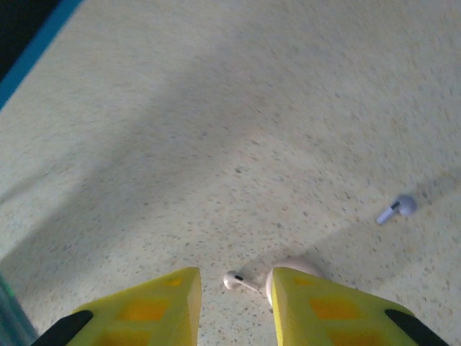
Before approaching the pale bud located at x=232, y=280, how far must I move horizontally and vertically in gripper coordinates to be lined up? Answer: Shift 0.1cm left and 12.4cm down.
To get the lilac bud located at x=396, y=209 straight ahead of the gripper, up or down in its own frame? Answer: You'd move down.
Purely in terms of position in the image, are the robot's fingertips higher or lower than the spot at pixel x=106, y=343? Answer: The robot's fingertips are higher in the image.
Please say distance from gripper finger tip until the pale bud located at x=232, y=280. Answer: It measures 17.1cm.
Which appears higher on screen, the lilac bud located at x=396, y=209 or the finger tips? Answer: In the photo, the lilac bud located at x=396, y=209 appears higher than the finger tips.
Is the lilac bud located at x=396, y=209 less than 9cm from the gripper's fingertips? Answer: No.
